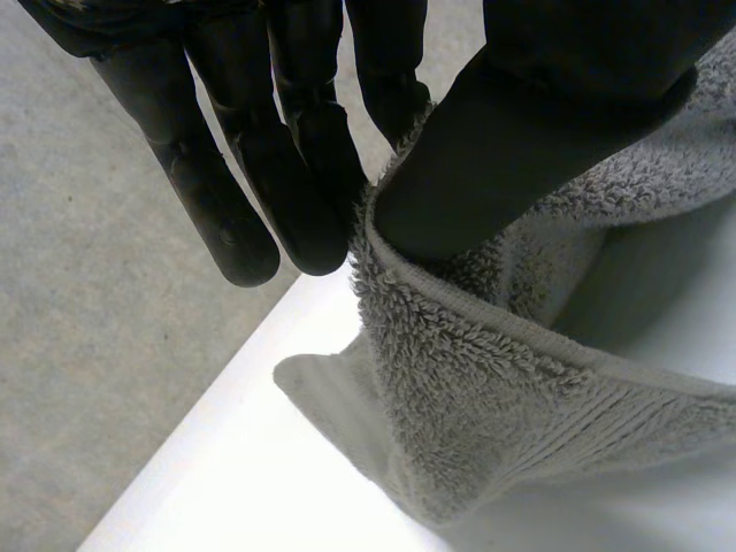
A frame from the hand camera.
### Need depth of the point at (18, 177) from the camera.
The point at (18, 177) sits about 57.7 cm away.

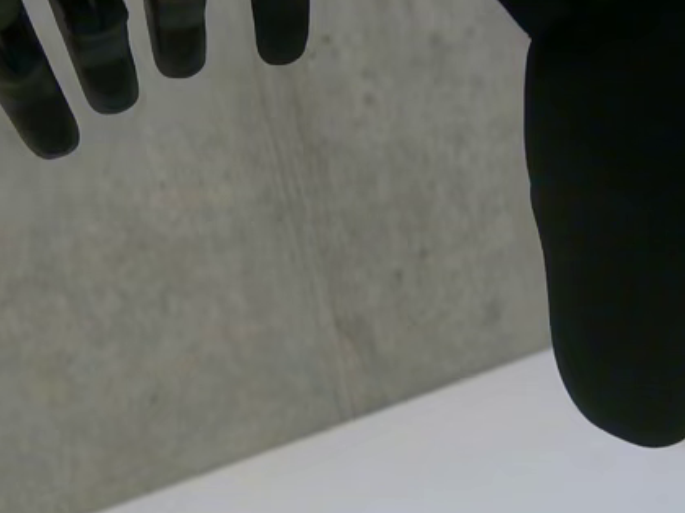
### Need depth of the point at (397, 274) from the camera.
The point at (397, 274) sits about 75.6 cm away.

